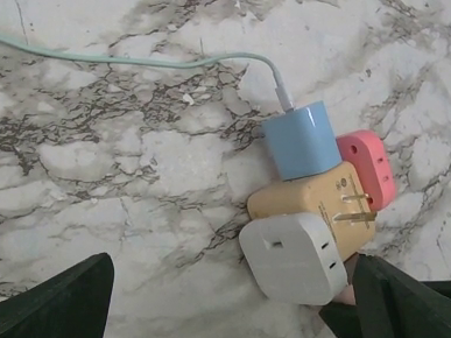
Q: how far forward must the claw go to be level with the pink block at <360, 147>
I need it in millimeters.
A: Roughly 140 mm.
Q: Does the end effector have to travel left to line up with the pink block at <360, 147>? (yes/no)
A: no
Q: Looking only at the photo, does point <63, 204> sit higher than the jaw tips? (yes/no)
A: Yes.
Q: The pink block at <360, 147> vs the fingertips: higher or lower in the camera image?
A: Higher.
